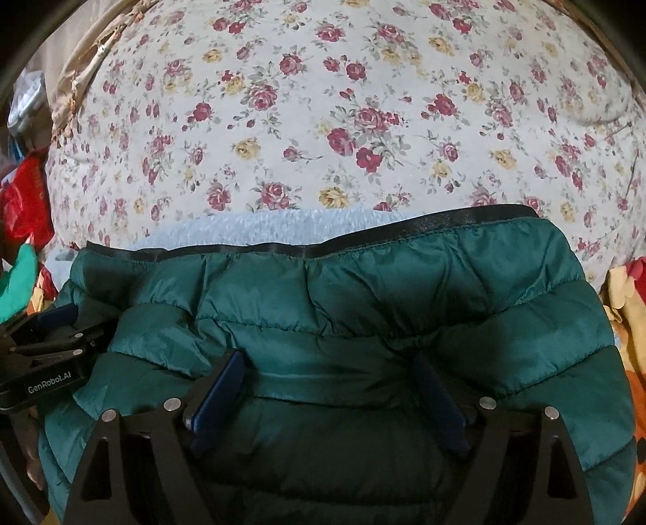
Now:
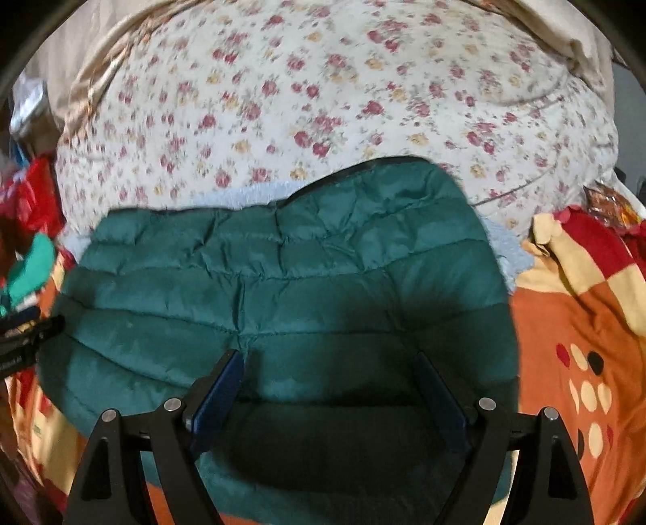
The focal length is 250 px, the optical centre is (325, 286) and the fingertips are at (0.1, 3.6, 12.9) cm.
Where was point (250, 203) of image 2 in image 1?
[256, 244]
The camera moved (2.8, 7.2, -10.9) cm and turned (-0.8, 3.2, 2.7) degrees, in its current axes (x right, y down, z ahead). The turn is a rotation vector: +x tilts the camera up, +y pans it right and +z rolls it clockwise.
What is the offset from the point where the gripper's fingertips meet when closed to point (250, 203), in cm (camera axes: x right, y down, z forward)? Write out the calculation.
In image 1: (256, 244)
Lens distortion: too large to triangulate
Depth ≈ 29.3 cm
Right of the camera ≈ -9.5 cm
Down from the camera ≈ -10.5 cm
Offset = (right, down, depth) - fingertips = (-9.5, -10.5, 29.3) - (0.1, 3.6, 12.9) = (-9.6, -14.1, 16.4) cm
Between the fingers? no
